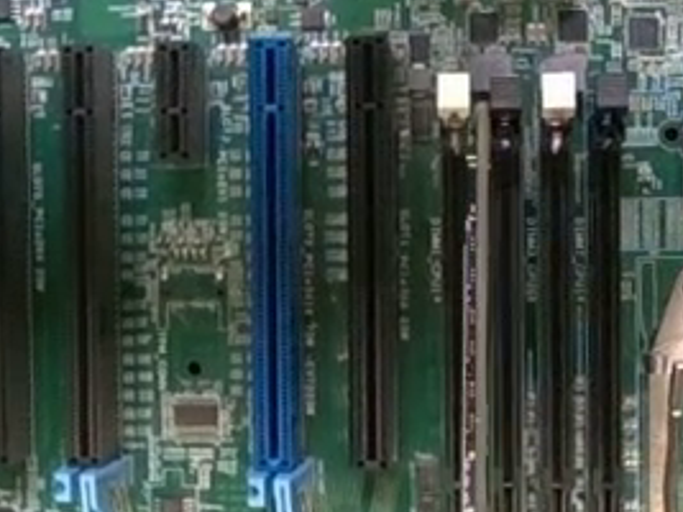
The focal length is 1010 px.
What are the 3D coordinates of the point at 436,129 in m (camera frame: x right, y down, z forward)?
(0.020, -0.027, 0.215)

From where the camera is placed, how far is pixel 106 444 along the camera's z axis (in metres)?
0.220

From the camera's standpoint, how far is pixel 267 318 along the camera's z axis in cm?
21.5

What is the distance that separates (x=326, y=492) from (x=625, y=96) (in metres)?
0.105

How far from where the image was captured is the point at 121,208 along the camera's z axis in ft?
0.739

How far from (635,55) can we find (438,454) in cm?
9.5

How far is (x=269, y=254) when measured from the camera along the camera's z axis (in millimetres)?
215

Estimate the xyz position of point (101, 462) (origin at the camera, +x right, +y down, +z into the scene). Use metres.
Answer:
(-0.051, 0.044, 0.218)

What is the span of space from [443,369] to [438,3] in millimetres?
78

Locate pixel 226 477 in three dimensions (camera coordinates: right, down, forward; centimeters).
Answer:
(-2.5, 4.9, 22.3)

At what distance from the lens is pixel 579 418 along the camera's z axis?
0.210 m

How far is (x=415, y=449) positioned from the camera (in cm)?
21.7

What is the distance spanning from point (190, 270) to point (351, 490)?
6.0cm

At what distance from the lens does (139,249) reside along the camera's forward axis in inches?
8.86

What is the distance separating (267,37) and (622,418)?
10.9 centimetres

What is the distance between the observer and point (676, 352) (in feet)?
0.678

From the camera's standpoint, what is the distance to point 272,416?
215 mm
